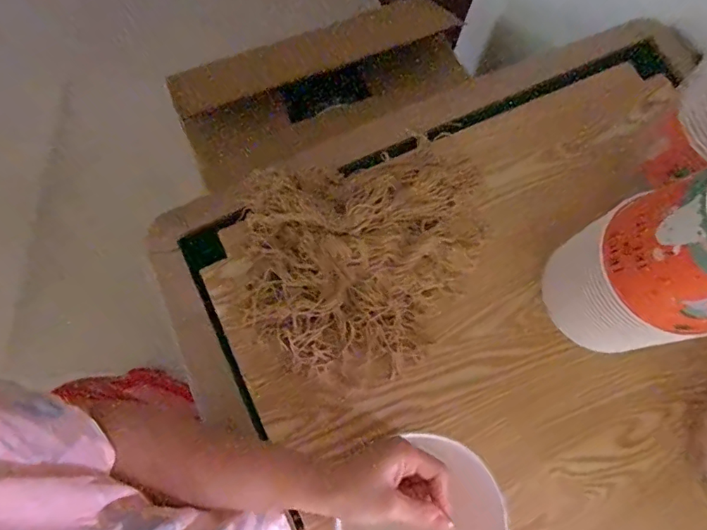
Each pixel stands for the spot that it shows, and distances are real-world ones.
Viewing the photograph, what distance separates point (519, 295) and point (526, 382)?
0.116m

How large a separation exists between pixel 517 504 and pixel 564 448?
0.093m

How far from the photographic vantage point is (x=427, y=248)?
0.631 meters

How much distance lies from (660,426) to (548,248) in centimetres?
26.8

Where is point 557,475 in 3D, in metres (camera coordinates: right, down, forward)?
(0.256, 0.264, 0.596)

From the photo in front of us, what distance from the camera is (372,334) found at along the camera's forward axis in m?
0.612

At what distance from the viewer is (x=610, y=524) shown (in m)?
0.591

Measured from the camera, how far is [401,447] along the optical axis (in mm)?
388

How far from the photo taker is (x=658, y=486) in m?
0.601

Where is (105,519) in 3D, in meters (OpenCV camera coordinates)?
(-0.155, 0.159, 0.297)

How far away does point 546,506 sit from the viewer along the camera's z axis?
585 mm

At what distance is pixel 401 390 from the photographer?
0.614 metres

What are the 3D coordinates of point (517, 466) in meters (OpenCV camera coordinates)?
(0.205, 0.252, 0.594)

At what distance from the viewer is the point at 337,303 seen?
2.000 feet

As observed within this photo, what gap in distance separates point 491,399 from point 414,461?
27.6 centimetres

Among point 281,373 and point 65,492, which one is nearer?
point 65,492

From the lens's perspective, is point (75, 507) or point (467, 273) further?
point (467, 273)

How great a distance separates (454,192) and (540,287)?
0.586 ft

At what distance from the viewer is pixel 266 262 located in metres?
0.631

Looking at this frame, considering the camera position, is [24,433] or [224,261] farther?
[224,261]

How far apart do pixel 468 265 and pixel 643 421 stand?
301 mm
